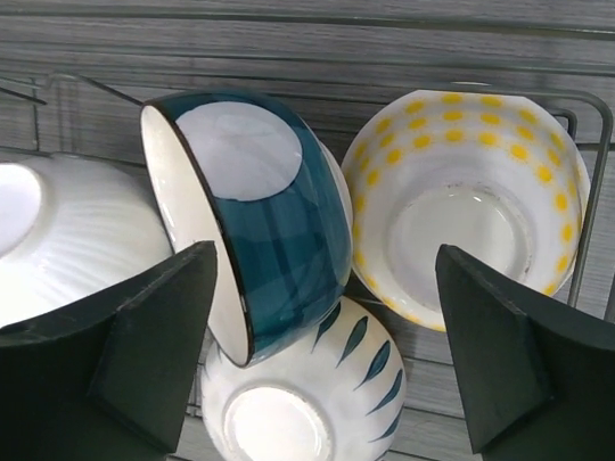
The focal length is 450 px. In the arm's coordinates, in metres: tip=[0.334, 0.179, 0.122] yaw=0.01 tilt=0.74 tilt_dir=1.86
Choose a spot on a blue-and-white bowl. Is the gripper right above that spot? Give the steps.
Blue-and-white bowl: pixel (313, 411)
Where the gripper would land: (324, 253)
Error right in the picture ≈ -0.013 m
Error up in the picture ≈ -0.081 m
Picture right, in the arm's axes = (cos(yaw), sin(yaw)) = (cos(0.01), sin(0.01)) = (1.000, 0.010)
Picture up, in the arm's axes = (-sin(yaw), cos(yaw)) = (-0.010, 1.000)
Move = error right * picture right + error up * picture up = -0.013 * (1.000, 0.010) + (-0.081) * (-0.010, 1.000) = (-0.012, -0.081) m
Goal = tip + move = (0.334, 0.179) + (-0.012, -0.081) = (0.322, 0.098) m
Distance to move = sqrt((-0.012)^2 + (-0.081)^2) = 0.082 m
Lined up (within 0.02 m)? 0.082 >= 0.02, so no
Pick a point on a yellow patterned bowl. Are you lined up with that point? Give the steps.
Yellow patterned bowl: pixel (475, 172)
Where the gripper would land: (324, 253)
Error right in the picture ≈ 0.049 m
Error up in the picture ≈ 0.027 m
Picture right, in the arm's axes = (cos(yaw), sin(yaw)) = (cos(0.01), sin(0.01)) = (1.000, 0.010)
Picture up, in the arm's axes = (-sin(yaw), cos(yaw)) = (-0.010, 1.000)
Move = error right * picture right + error up * picture up = 0.049 * (1.000, 0.010) + 0.027 * (-0.010, 1.000) = (0.049, 0.027) m
Goal = tip + move = (0.334, 0.179) + (0.049, 0.027) = (0.383, 0.206) m
Distance to move = sqrt(0.049^2 + 0.027^2) = 0.056 m
Lined up (within 0.02 m)? 0.056 >= 0.02, so no
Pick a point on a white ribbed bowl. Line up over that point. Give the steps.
White ribbed bowl: pixel (63, 227)
Where the gripper would land: (324, 253)
Error right in the picture ≈ -0.120 m
Error up in the picture ≈ -0.001 m
Picture right, in the arm's axes = (cos(yaw), sin(yaw)) = (cos(0.01), sin(0.01)) = (1.000, 0.010)
Picture up, in the arm's axes = (-sin(yaw), cos(yaw)) = (-0.010, 1.000)
Move = error right * picture right + error up * picture up = -0.120 * (1.000, 0.010) + (-0.001) * (-0.010, 1.000) = (-0.120, -0.002) m
Goal = tip + move = (0.334, 0.179) + (-0.120, -0.002) = (0.214, 0.177) m
Distance to move = sqrt((-0.120)^2 + (-0.002)^2) = 0.120 m
Already lined up (within 0.02 m)? 0.120 >= 0.02, so no
